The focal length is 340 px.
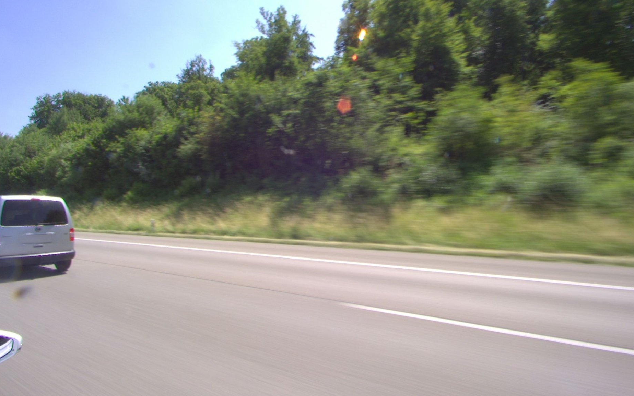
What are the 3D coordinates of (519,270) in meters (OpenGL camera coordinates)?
(5.21, -1.79, -8.58)

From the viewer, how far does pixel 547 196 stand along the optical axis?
14.2 meters

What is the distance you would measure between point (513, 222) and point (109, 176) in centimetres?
4233

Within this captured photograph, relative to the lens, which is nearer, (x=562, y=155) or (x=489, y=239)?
(x=489, y=239)

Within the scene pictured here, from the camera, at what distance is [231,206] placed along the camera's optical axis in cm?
2412

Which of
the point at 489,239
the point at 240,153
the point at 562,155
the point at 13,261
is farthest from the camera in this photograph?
the point at 240,153

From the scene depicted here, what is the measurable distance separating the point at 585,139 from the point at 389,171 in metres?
11.0

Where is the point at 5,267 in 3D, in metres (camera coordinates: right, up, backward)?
(-5.96, -1.28, -6.48)

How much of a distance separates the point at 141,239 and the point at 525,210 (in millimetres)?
18768

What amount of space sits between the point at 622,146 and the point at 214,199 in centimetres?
2443

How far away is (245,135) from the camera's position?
29.8 metres

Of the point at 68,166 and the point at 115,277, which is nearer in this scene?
the point at 115,277

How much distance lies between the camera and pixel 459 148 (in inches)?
824

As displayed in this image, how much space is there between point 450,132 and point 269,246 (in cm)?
1299

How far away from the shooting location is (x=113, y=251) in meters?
12.4

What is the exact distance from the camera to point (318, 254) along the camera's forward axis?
1153 centimetres

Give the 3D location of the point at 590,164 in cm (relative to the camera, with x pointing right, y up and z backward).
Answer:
(1362, 159, -1667)

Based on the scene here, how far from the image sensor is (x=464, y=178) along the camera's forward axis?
16982 mm

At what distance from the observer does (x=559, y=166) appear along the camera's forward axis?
1707 centimetres

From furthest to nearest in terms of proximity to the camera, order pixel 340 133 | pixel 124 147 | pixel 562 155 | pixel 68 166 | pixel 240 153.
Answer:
pixel 68 166, pixel 124 147, pixel 240 153, pixel 340 133, pixel 562 155

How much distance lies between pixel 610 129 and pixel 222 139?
2768 cm

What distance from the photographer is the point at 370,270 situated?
8499mm

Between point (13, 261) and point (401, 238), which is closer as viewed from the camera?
point (13, 261)
